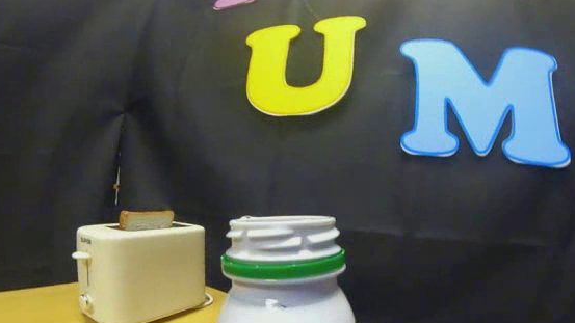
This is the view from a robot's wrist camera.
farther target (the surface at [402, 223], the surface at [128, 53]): surface at [128, 53]
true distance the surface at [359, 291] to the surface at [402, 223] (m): 0.201
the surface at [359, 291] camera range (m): 0.693
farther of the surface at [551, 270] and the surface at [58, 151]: surface at [58, 151]
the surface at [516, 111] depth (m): 0.611
